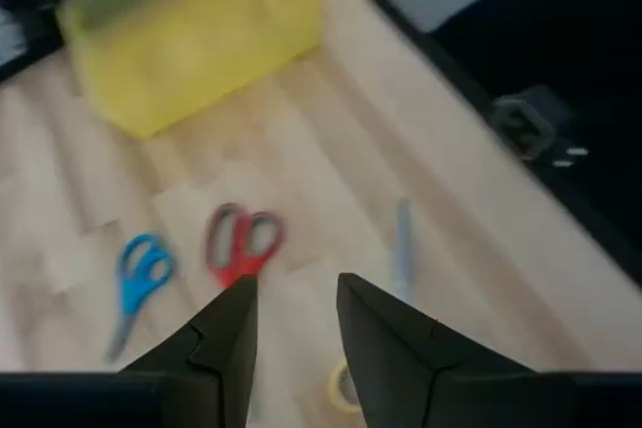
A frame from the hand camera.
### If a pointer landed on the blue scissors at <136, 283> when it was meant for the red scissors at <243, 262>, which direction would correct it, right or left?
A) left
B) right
B) right

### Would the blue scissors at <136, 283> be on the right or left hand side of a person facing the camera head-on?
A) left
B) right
B) right

